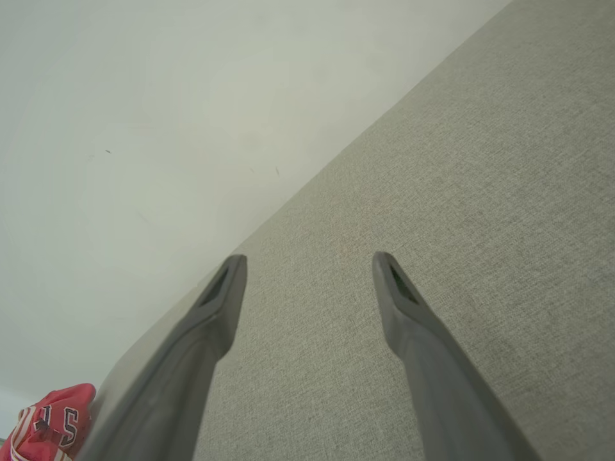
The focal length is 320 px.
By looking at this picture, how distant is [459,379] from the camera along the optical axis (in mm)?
62

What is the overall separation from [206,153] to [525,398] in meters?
0.598

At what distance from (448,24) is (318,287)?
1.663 feet

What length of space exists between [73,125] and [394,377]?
0.664m

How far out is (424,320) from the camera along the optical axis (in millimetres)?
79

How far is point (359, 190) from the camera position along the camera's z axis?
1.041ft

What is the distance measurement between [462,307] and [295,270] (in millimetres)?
171

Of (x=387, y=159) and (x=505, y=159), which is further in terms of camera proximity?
(x=387, y=159)

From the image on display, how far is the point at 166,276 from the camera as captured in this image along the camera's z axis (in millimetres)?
749

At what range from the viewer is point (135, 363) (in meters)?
0.506

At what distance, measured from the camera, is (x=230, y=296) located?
93 millimetres

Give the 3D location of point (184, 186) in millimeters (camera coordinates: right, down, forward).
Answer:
(-241, -86, 637)

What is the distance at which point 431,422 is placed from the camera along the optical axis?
0.062 metres

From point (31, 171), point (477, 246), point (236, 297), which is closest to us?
point (236, 297)

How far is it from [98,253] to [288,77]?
1.816ft

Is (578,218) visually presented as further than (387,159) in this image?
No

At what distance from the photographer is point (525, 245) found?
0.164 metres

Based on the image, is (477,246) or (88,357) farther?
(88,357)

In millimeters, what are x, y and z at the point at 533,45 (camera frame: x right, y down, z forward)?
(198, -163, 271)

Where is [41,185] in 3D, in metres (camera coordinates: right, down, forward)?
(-0.515, -0.087, 0.623)

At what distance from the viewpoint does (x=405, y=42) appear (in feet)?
1.729

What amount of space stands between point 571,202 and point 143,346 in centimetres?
60.9

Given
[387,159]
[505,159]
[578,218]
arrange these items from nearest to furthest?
[578,218] → [505,159] → [387,159]
